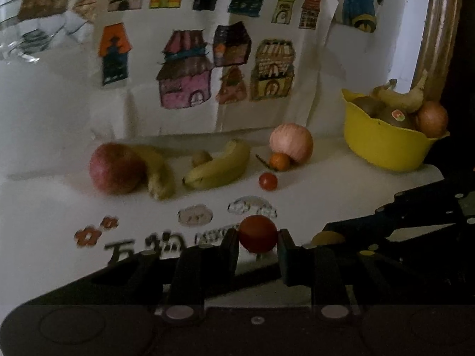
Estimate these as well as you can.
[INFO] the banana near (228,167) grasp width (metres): 0.039
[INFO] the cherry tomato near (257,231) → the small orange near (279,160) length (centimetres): 24.0
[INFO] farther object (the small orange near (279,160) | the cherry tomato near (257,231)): small orange
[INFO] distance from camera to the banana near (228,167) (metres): 0.345
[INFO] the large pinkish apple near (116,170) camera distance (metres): 0.278
